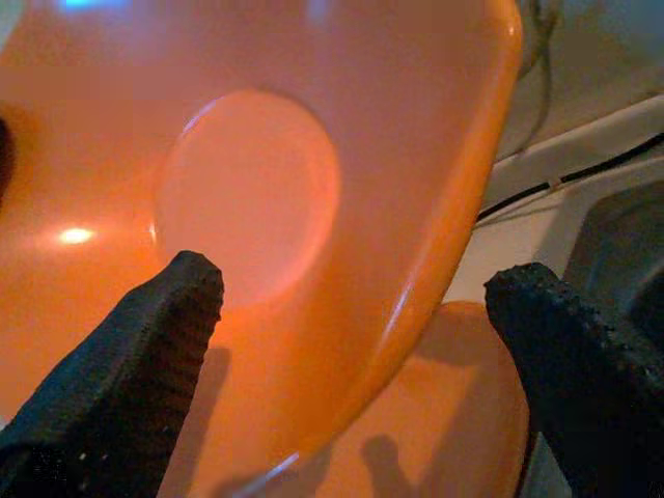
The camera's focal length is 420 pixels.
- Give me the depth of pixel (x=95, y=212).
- 18.0 centimeters
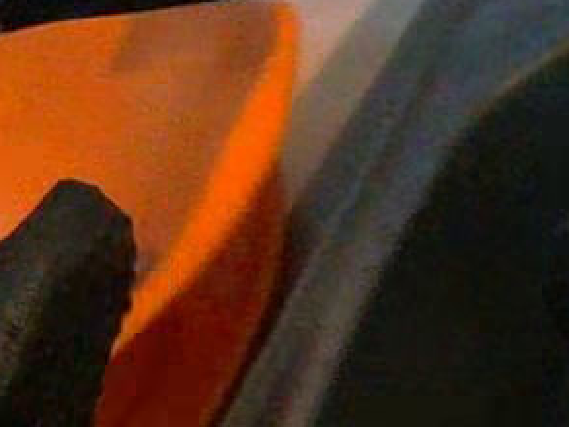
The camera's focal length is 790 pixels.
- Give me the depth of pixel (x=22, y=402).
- 6.9 centimeters
